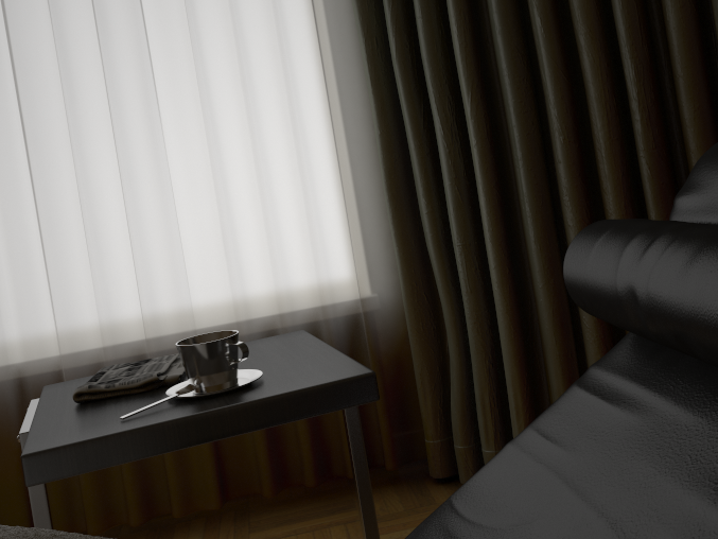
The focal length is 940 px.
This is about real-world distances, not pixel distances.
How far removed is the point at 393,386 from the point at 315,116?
2.40 ft

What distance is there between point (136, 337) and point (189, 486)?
39 cm

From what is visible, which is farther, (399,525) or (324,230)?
(324,230)

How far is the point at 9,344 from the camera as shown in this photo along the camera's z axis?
2.39m

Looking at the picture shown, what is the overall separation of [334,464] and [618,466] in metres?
1.61

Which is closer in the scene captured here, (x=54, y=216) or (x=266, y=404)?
(x=266, y=404)

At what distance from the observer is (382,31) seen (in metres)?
2.29

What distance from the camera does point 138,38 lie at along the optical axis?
7.61ft

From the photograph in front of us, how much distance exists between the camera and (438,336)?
7.87 feet

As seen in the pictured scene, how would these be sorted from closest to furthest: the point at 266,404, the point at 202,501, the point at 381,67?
1. the point at 266,404
2. the point at 381,67
3. the point at 202,501

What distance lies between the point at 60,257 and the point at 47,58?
49 cm

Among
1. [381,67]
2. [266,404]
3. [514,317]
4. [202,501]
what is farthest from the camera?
[202,501]

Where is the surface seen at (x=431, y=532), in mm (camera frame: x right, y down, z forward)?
(87, 309, 1155)

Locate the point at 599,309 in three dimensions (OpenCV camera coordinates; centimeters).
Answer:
(28, 5, 111)

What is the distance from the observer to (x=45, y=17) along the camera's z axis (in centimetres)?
232

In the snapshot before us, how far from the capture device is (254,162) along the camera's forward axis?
7.83 ft

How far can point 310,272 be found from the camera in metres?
2.45

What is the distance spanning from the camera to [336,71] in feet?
7.82

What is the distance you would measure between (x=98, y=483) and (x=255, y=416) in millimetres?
1192

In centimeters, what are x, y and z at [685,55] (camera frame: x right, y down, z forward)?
(67, -44, 186)

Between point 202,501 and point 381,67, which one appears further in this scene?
point 202,501

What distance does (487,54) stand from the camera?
2.13m

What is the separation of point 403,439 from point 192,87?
1060 mm
